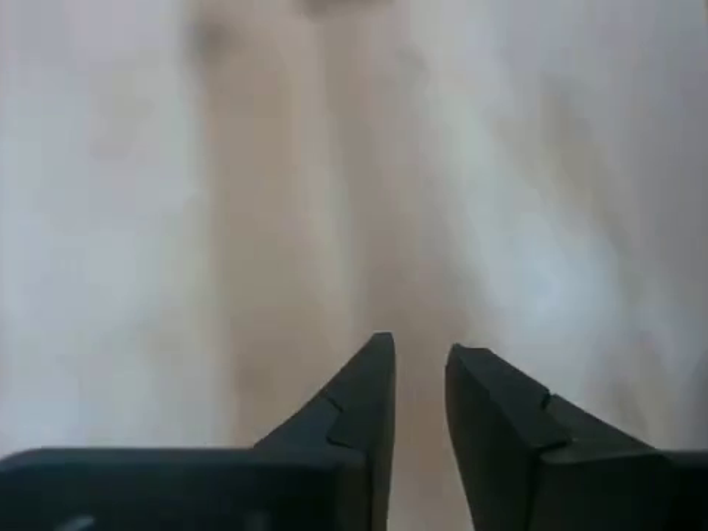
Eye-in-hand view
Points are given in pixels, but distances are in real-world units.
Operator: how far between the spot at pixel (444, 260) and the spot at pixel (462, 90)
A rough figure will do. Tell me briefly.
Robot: Close to 2 inches.
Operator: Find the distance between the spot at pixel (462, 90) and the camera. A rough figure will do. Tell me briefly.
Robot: 6 inches, roughly.
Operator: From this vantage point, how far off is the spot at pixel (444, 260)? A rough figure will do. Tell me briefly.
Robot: About 6 inches from the camera.
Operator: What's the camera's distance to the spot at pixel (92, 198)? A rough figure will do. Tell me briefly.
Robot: It's 7 inches away.
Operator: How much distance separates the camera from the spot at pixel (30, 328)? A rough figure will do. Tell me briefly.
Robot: It's roughly 7 inches from the lens.
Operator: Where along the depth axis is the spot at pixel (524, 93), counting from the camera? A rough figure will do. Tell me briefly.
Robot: 6 inches or so.
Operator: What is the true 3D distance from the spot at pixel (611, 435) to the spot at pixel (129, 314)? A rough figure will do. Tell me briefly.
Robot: Somewhere around 6 inches.
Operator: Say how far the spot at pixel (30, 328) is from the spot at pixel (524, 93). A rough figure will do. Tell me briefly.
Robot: Roughly 7 inches.
